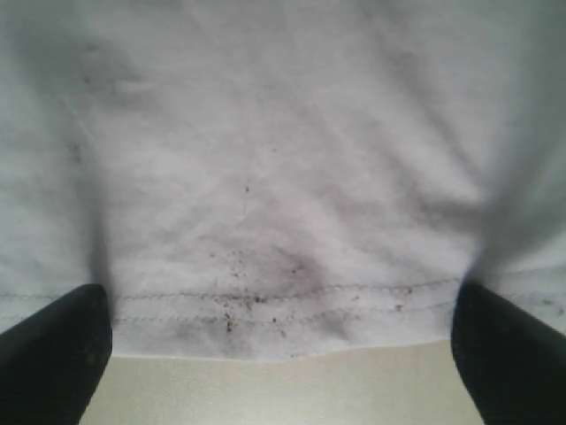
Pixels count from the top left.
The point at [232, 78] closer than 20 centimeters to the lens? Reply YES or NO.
YES
